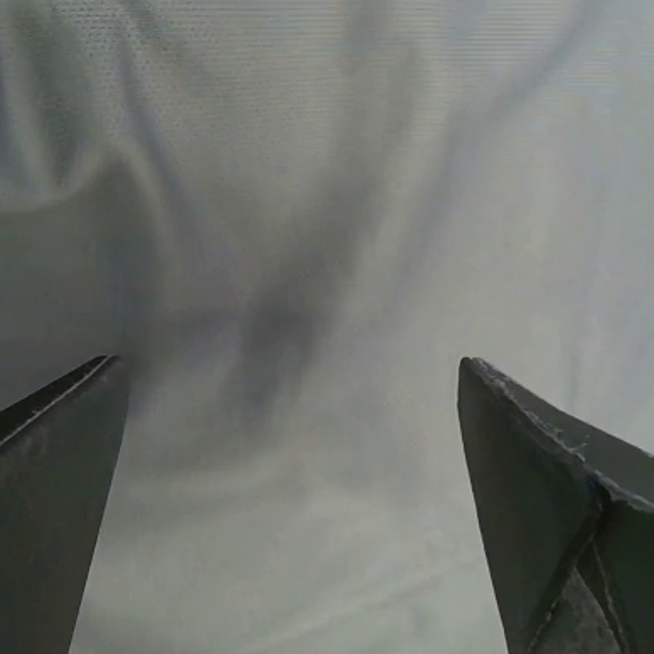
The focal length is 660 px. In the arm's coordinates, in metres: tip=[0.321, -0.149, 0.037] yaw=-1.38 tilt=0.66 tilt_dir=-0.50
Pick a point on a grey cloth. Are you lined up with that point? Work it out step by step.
Grey cloth: pixel (299, 130)
Where the gripper would land, going straight down: (249, 326)
Error right in the image ≈ 0.014 m
Error up in the image ≈ 0.049 m
Image right, in the arm's axes = (cos(yaw), sin(yaw)) = (cos(-1.38), sin(-1.38)) = (0.190, -0.982)
Image up, in the arm's axes = (-sin(yaw), cos(yaw)) = (0.982, 0.190)
Move = error right * image right + error up * image up = 0.014 * (0.190, -0.982) + 0.049 * (0.982, 0.190) = (0.051, -0.004) m
Target = tip + move = (0.321, -0.149) + (0.051, -0.004) = (0.372, -0.153) m
Distance to move = sqrt(0.051^2 + (-0.004)^2) = 0.051 m
Lined up (within 0.02 m)? 0.051 >= 0.02, so no
